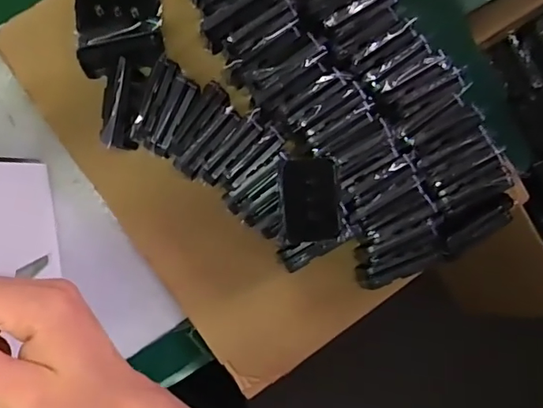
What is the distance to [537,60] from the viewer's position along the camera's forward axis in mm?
788

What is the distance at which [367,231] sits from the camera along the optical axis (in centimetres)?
54.9

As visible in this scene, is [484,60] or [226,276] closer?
[226,276]

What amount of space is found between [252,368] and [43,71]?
1.330 ft

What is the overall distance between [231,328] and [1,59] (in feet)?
1.290

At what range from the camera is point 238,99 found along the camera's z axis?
578 mm

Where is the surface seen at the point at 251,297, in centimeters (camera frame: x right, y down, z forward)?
(-2.4, 10.9, 59.9)

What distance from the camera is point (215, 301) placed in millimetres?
593

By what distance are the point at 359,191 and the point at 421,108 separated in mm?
108

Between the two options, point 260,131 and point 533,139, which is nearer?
point 260,131

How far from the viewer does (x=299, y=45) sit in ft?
1.733

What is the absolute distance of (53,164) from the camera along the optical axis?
0.545m

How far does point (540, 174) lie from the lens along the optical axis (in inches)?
32.72

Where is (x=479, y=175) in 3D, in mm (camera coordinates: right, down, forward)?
(216, -30, 554)

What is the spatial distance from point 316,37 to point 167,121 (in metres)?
0.176

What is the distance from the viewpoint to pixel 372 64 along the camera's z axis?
533 mm

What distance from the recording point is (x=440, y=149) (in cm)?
54.9

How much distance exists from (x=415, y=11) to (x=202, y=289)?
0.382 m

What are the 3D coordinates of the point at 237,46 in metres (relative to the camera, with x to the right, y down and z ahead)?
(-0.035, -0.161, 0.520)

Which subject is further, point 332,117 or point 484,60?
point 484,60

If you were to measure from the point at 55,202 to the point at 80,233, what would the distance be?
0.145 feet
